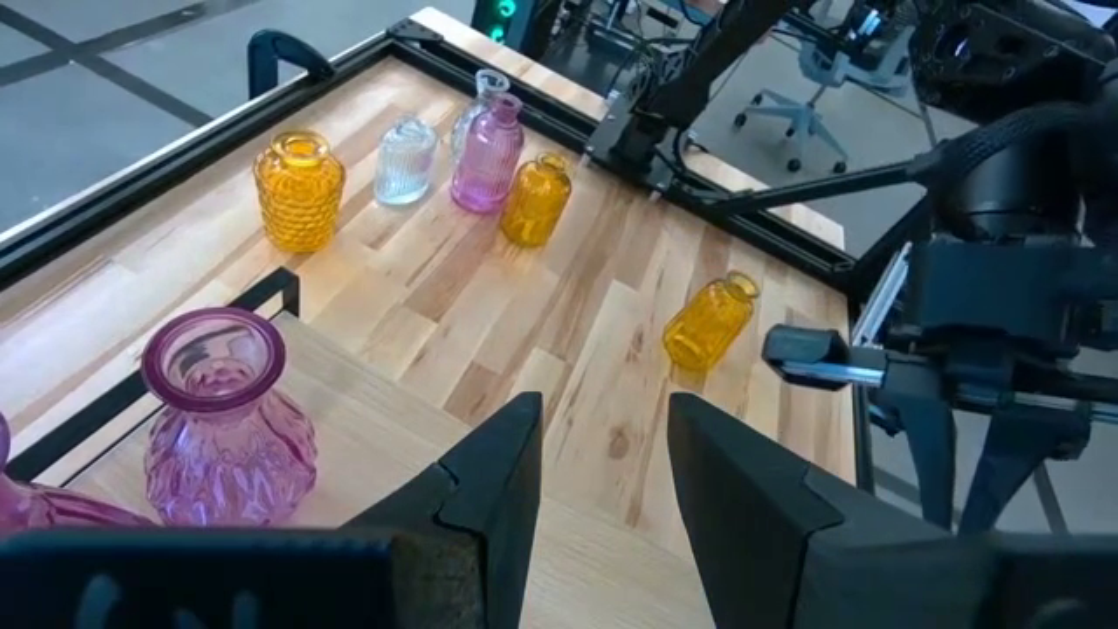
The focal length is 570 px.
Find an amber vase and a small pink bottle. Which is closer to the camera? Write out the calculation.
Amber vase: at (301, 172), depth ≈ 46.4 cm
Small pink bottle: at (495, 140), depth ≈ 58.6 cm
Depths: 46.4 < 58.6
Closer to the camera: amber vase
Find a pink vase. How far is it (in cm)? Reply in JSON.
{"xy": [231, 451], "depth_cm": 18.7}
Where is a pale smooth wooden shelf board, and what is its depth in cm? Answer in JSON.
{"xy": [607, 579], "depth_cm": 28.2}
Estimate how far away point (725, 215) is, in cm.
78.7
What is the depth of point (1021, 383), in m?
0.230
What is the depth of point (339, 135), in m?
0.642
